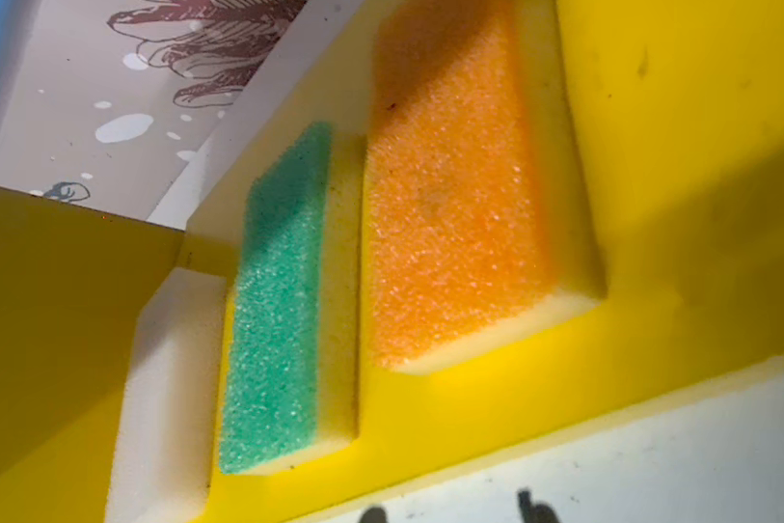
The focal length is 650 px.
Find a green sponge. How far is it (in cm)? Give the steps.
Location: (287, 409)
Endpoints: (286, 468), (293, 142)
Span in the image = √((293 − 286)² + (468 − 142)²) = 326 px
Real span ≈ 11.6 cm
Distance from the camera = focal length × real span / span in the image = 650 × 11.6 / 326 = 23.1 cm
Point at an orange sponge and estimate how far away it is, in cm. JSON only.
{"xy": [480, 261], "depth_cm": 15.4}
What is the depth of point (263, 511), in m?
0.253
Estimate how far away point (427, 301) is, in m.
0.168
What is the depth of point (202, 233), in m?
0.418
